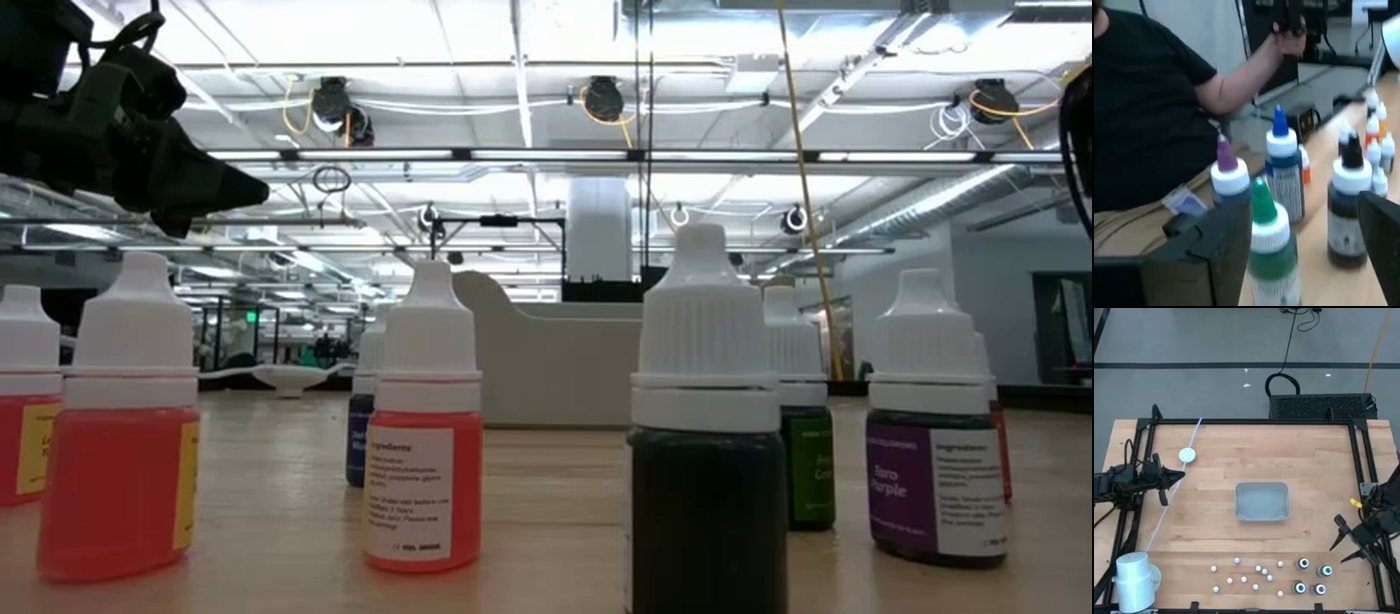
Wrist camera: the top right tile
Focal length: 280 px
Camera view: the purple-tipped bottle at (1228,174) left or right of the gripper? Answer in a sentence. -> The purple-tipped bottle at (1228,174) lies to the gripper's left.
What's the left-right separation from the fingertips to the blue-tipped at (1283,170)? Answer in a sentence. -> The off-center distance of the blue-tipped at (1283,170) from the gripper centerline is 0.3 in to the left.
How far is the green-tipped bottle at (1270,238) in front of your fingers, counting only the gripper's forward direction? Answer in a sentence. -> For the fingertips to be even with the green-tipped bottle at (1270,238), the arm must advance 1.3 in.
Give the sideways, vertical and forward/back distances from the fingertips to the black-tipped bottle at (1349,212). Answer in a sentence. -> Relative to the jaws and in their own frame, the black-tipped bottle at (1349,212) is 1.6 in to the right, 2.1 in down and 3.0 in forward.
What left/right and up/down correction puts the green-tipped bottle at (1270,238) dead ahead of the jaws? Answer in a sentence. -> Lining up the fingers on the green-tipped bottle at (1270,238) means moving them 0.6 in to the left and 1.7 in down.
